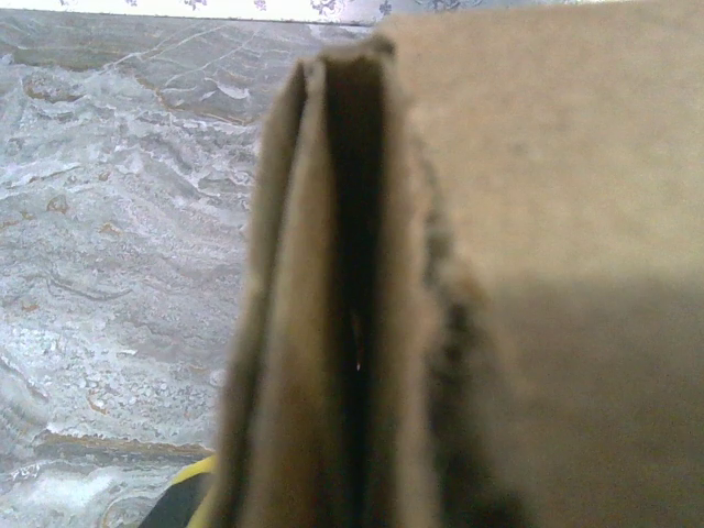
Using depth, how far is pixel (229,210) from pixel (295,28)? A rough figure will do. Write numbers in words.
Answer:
twenty-two centimetres
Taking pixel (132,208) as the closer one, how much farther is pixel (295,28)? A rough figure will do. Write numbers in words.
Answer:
twelve centimetres
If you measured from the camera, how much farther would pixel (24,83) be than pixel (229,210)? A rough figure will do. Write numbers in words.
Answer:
five centimetres
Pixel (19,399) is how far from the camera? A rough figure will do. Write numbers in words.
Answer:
twenty-two centimetres
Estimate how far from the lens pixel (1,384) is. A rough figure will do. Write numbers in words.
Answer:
twenty-two centimetres
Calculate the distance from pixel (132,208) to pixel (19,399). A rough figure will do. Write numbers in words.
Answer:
thirteen centimetres
